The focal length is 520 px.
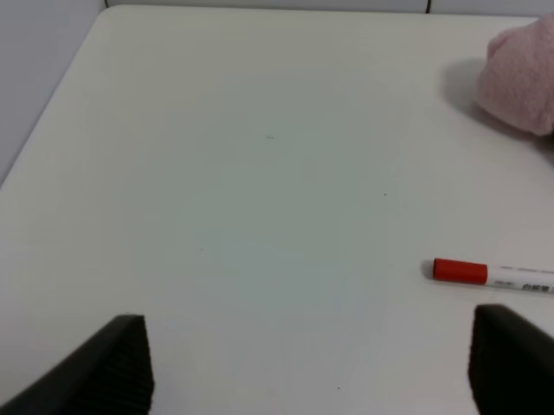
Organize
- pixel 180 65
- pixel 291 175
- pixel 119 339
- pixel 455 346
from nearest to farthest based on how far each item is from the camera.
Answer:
pixel 119 339 < pixel 455 346 < pixel 291 175 < pixel 180 65

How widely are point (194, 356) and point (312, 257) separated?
121mm

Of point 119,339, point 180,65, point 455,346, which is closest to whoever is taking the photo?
point 119,339

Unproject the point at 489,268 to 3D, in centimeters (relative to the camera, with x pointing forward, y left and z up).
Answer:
(40.9, -16.0, -4.5)

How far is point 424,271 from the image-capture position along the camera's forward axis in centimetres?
41.9

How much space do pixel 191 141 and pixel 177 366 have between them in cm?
22.4

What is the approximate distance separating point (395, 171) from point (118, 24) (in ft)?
1.238

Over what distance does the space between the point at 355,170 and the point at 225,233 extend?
13.6 cm

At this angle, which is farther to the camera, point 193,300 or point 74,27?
point 74,27

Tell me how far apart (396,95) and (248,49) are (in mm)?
176

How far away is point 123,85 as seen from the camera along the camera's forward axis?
0.558 m

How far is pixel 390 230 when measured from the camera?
44.4 cm

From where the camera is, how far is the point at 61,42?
22.10 inches

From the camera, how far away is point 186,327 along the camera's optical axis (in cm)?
38.8

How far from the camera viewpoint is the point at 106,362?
9.8cm

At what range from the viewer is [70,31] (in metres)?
0.575

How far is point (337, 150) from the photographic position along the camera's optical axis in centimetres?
50.2

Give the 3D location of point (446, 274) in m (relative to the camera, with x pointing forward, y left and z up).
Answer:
(0.406, -0.127, -0.049)

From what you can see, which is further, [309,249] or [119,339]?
[309,249]

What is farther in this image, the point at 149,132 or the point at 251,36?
the point at 251,36

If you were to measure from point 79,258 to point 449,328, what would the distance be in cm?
29.2

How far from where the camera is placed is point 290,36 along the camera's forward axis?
0.616 m

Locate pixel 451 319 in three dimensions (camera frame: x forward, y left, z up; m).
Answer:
(0.394, -0.126, -0.081)
